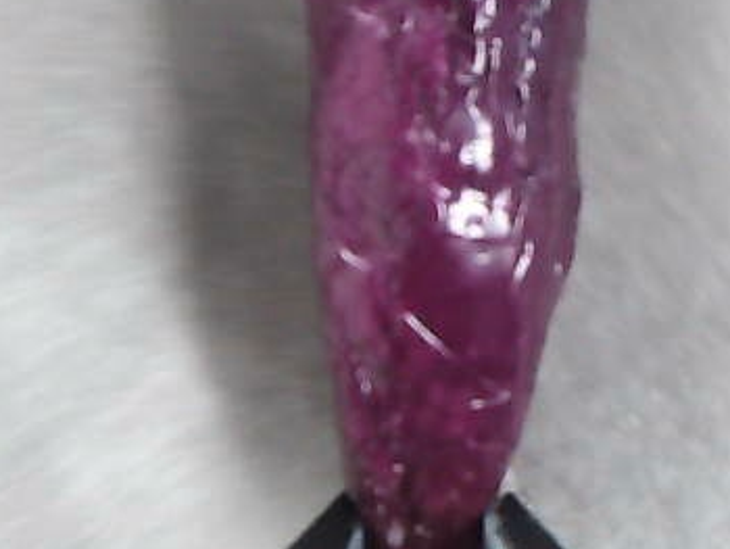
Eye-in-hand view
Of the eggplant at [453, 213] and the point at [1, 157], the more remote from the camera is the point at [1, 157].
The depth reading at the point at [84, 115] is 169 mm.
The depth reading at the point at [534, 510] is 148 mm.
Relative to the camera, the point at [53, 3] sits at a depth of 171 mm.
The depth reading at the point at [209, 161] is 163 mm.
